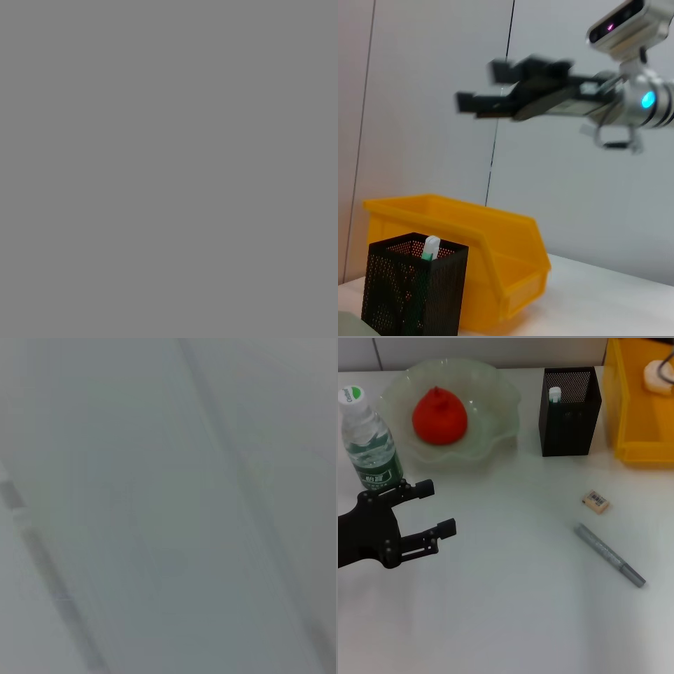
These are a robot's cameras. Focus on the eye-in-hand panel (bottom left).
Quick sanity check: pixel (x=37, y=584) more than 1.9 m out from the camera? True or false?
False
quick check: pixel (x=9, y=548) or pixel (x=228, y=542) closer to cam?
pixel (x=228, y=542)
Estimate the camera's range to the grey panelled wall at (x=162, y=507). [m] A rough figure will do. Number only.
0.62
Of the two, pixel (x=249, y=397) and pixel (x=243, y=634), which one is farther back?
pixel (x=243, y=634)
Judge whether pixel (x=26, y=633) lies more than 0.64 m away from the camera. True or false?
True
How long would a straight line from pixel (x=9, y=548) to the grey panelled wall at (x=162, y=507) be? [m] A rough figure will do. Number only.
0.32
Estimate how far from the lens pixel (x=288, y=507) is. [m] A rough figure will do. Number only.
0.50
